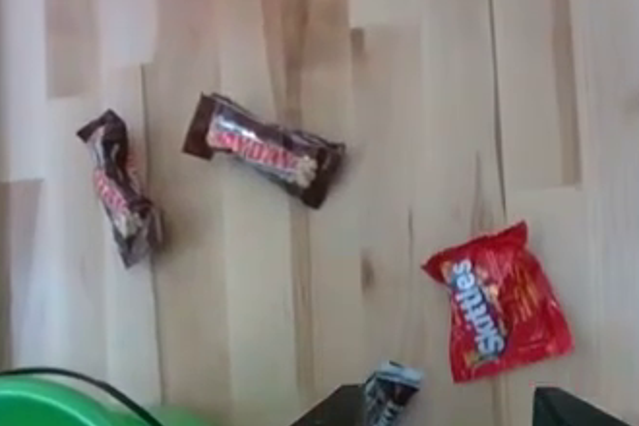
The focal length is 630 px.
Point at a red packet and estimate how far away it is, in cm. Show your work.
Position in the image: (500, 299)
Edges: (477, 236), (515, 368)
Size in the image = sqrt((515 - 477)**2 + (368 - 236)**2) = 137 px
Real size ~ 7.7 cm
Distance from the camera = focal length * real size / size in the image = 630 * 7.7 / 137 = 35.4 cm
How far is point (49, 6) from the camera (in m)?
0.431
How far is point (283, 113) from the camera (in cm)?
39.2
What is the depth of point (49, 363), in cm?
42.0
